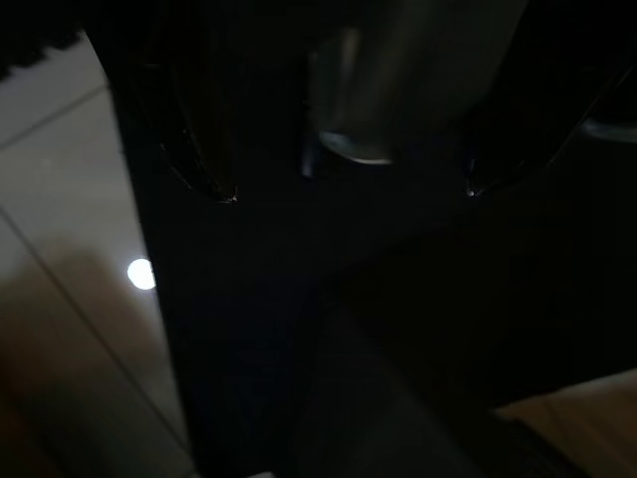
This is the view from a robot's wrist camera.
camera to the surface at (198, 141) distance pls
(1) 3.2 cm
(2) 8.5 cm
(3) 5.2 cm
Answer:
2
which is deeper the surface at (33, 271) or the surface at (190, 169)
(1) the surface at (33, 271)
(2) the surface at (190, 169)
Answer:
1
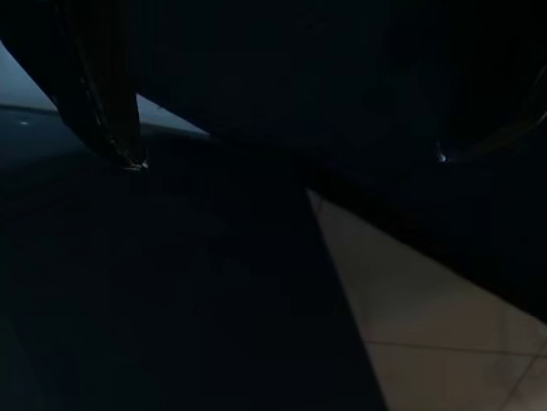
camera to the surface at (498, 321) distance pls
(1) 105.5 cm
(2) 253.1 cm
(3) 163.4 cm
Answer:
1
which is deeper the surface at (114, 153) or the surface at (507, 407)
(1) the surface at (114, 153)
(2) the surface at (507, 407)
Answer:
2
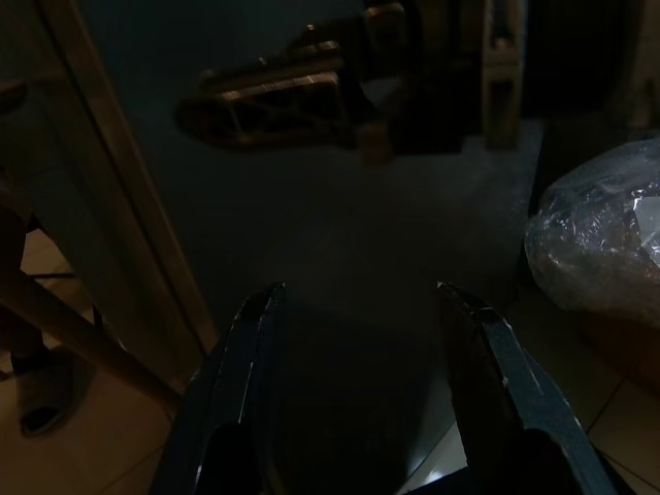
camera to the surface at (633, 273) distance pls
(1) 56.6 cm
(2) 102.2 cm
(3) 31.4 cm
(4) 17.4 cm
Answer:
1
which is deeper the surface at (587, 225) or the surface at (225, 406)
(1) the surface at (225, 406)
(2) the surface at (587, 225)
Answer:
2
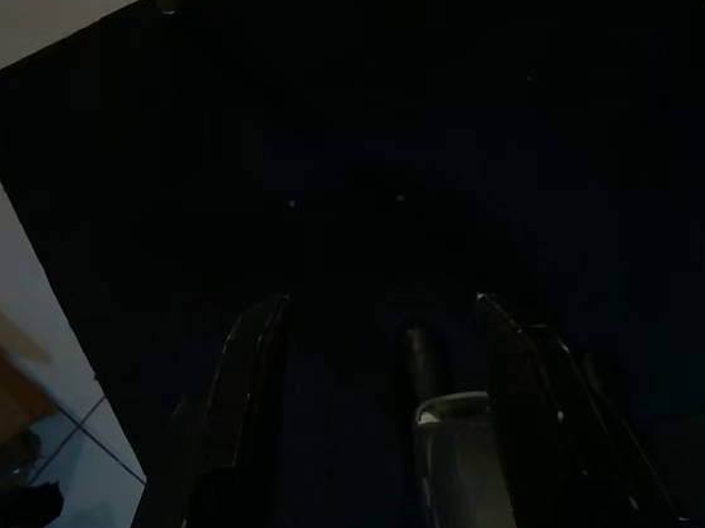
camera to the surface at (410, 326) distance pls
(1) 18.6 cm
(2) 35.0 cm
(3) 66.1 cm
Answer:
3
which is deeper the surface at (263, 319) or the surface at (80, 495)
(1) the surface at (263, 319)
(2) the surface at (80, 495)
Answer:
2
